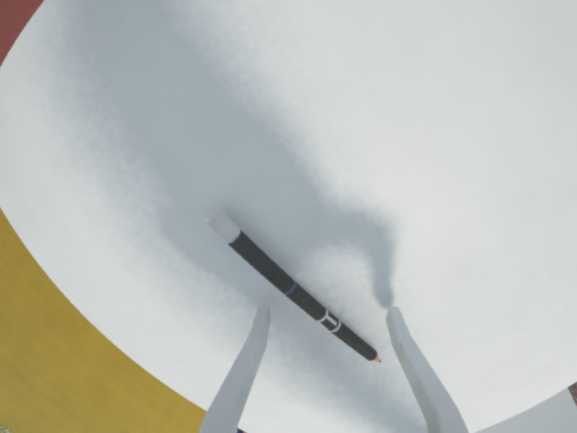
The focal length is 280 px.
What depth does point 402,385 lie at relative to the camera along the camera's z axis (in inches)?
7.72

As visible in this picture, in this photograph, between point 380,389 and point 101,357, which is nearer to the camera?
point 380,389

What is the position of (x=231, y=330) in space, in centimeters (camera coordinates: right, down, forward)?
(-3.6, 6.9, 16.2)

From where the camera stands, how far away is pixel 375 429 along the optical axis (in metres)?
0.268

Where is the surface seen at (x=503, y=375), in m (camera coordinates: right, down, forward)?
(0.219, 0.170, 0.201)

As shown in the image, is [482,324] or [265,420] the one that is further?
[265,420]

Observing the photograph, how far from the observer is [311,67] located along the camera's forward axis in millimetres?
87

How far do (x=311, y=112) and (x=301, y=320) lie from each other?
4.38 inches

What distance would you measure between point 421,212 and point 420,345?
0.109 m

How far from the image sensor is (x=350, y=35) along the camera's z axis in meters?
0.080

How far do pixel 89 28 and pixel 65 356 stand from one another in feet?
1.765

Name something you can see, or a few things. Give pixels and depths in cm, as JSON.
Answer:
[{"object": "pen", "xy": [285, 282], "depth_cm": 12.7}]

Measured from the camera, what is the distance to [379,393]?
0.672 ft

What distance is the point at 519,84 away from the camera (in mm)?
78

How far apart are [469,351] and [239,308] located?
0.176 m

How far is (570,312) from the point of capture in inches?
5.86

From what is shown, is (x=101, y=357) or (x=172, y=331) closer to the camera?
(x=172, y=331)

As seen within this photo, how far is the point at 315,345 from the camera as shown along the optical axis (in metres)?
0.165
